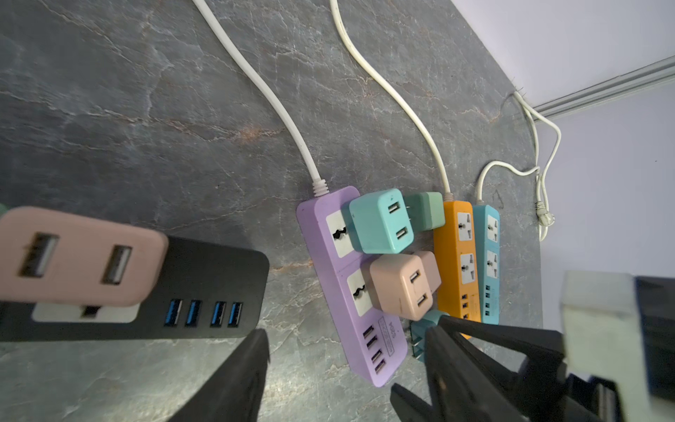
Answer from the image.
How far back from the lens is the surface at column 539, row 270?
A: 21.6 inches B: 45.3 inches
A: 21.6 inches
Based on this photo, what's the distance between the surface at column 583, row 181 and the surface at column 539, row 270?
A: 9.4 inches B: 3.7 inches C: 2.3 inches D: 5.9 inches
A: 9.4 inches
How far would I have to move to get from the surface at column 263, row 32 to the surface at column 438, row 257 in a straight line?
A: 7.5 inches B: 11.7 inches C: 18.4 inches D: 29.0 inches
B: 11.7 inches
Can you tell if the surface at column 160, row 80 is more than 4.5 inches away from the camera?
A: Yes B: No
A: Yes
